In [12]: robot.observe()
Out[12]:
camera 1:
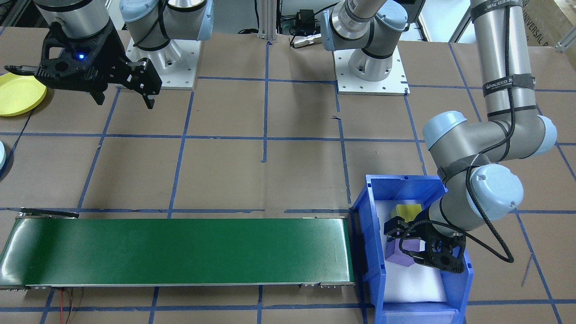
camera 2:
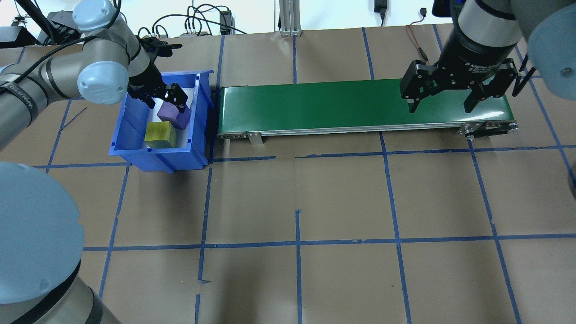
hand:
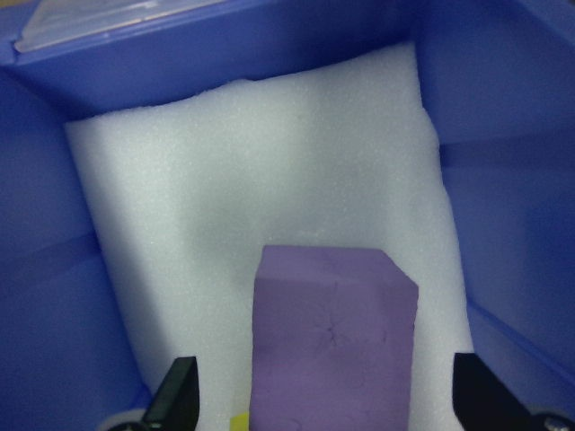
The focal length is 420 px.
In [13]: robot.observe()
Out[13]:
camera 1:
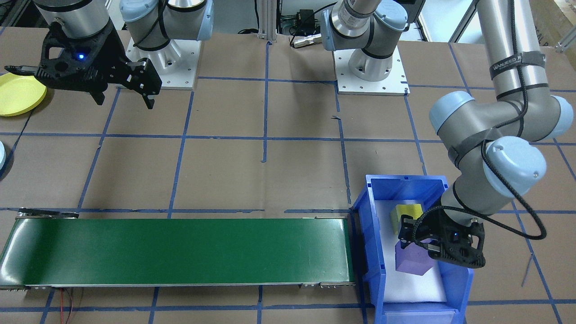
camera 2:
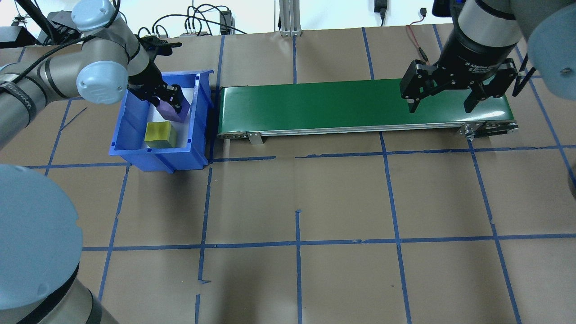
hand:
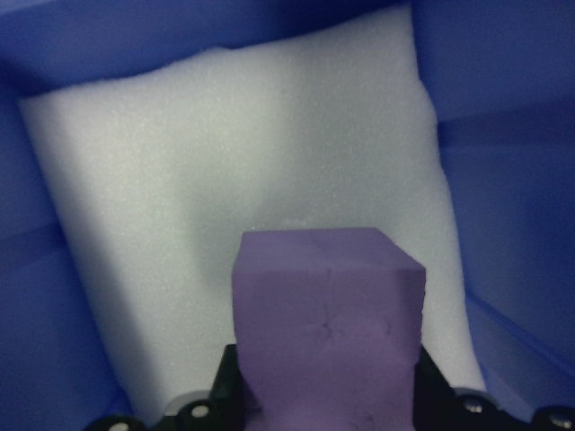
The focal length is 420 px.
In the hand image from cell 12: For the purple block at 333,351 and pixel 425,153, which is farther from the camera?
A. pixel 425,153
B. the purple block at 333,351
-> A
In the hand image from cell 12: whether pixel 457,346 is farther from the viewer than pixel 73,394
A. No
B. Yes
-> B
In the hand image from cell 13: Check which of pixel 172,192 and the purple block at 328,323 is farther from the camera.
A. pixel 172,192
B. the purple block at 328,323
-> A
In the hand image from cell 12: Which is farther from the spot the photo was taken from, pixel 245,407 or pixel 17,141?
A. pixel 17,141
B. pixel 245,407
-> B
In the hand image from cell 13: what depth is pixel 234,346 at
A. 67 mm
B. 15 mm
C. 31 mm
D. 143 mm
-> D
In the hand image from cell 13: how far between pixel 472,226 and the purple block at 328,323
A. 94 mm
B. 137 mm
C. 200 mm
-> A
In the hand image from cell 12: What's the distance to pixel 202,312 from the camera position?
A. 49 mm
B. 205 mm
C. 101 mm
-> B
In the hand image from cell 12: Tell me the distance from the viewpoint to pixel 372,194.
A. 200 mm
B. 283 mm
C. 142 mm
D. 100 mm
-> A
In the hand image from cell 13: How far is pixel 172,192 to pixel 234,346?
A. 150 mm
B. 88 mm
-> B
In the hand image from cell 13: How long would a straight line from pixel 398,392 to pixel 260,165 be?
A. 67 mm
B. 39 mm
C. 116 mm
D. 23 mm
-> C
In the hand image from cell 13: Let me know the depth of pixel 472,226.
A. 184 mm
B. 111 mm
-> A
